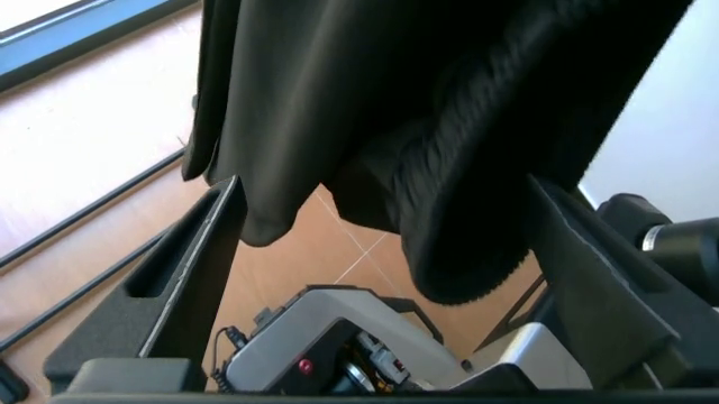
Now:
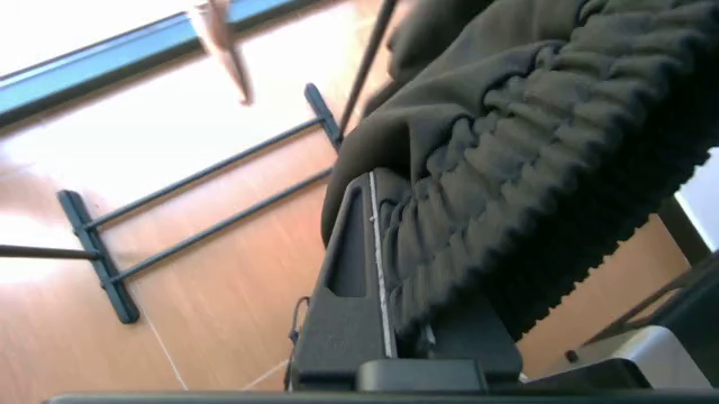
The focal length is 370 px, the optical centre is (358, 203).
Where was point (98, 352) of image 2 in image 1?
out of view
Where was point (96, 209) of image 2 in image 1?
out of view
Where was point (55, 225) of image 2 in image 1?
out of view
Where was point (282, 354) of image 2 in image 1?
hidden
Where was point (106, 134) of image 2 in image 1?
out of view
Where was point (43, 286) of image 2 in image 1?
out of view
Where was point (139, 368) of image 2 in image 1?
out of view
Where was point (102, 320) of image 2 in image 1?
out of view
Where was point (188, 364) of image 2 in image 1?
out of view
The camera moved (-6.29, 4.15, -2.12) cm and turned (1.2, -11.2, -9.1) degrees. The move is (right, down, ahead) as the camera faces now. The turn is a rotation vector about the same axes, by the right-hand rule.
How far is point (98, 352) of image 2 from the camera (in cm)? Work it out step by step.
Match in image 1: out of view, so can't triangulate
Estimated depth ≈ 117.8 cm
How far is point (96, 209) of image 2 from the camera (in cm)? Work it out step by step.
Match in image 1: out of view, so can't triangulate
Estimated depth ≈ 124.6 cm
